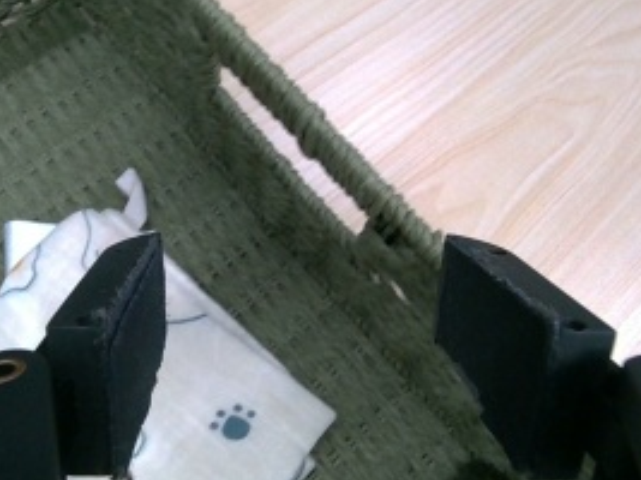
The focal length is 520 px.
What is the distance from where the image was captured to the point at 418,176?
28.6 centimetres

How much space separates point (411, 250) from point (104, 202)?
163 millimetres

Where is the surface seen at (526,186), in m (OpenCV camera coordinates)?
(0.110, -0.029, 0.295)

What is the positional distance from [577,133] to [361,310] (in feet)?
0.57

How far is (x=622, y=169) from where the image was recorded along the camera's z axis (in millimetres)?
307

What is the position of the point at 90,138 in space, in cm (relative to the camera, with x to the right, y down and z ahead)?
(-12.0, -5.3, 25.9)

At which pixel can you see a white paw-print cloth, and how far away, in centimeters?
[222,399], 21.2 centimeters

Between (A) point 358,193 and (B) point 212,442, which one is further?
(B) point 212,442

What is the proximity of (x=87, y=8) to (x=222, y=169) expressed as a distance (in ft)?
0.41

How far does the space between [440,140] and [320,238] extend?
0.12 metres

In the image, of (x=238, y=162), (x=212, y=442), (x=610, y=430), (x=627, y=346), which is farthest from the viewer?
(x=627, y=346)

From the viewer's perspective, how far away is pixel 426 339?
19.4 centimetres

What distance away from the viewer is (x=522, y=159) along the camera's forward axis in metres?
0.30

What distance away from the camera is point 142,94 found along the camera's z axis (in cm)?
27.1

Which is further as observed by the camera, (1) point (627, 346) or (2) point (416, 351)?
(1) point (627, 346)

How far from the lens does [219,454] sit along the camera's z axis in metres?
0.20

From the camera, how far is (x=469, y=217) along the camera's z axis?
0.928 ft

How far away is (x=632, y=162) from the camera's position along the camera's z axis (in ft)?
1.02
